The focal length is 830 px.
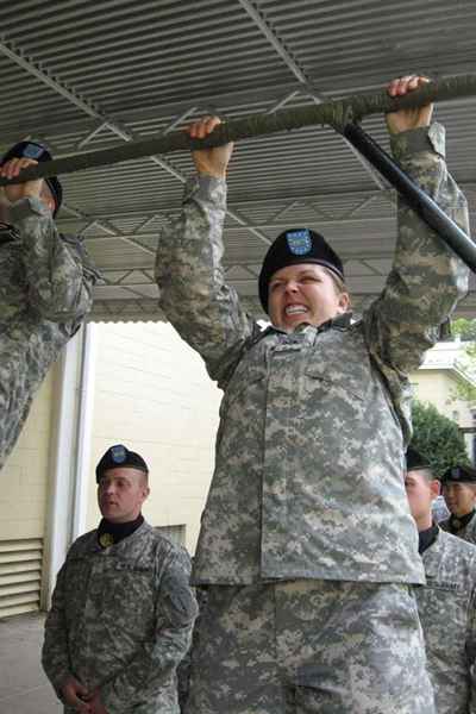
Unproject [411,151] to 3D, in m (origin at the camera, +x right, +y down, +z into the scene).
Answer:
(0.42, -0.50, 2.01)

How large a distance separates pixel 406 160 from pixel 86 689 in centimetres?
293

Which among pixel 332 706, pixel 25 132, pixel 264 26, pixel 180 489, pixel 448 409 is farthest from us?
pixel 448 409

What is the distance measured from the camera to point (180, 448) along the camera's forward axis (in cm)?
1402

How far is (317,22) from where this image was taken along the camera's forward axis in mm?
4691

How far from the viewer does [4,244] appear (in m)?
2.66

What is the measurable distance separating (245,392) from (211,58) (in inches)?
142

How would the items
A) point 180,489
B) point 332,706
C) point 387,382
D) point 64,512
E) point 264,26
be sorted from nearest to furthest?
point 332,706, point 387,382, point 264,26, point 64,512, point 180,489

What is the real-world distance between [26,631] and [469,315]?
5983mm

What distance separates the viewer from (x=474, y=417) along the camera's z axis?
106ft

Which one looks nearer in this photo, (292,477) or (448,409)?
(292,477)

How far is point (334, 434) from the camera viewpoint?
1969mm

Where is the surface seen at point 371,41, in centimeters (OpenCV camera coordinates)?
(78, -184, 480)

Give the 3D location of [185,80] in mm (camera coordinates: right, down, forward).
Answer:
(-348, -1816, 5426)

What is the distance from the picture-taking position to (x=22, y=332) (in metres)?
2.67

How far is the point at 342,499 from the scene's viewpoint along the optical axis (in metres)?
1.92

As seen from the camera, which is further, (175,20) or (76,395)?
(76,395)

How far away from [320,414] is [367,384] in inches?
6.3

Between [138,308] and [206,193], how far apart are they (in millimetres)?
9026

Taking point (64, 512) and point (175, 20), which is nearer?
point (175, 20)

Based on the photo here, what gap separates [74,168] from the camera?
235 cm

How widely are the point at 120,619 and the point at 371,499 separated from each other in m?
2.36

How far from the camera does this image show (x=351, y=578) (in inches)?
71.9
